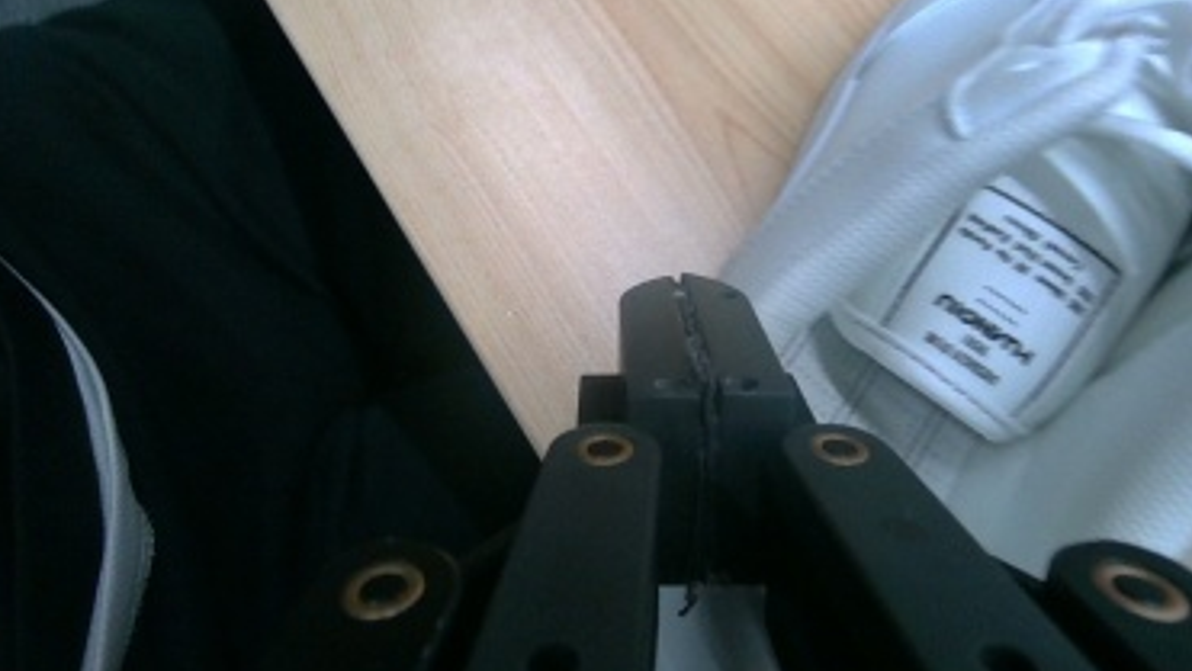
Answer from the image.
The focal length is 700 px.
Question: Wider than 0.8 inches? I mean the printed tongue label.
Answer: yep

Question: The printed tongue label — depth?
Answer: Roughly 7 inches from the viewpoint.

